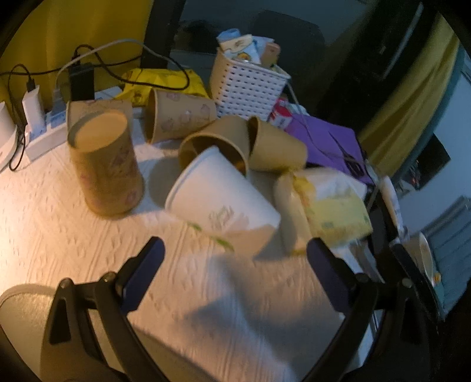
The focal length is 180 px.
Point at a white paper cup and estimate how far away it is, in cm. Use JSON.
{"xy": [211, 195], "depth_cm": 13.0}
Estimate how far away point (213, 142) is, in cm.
19.0
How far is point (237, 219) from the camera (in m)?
0.132
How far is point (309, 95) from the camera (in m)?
0.728
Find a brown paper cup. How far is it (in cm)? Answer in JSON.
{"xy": [100, 143], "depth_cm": 9.5}
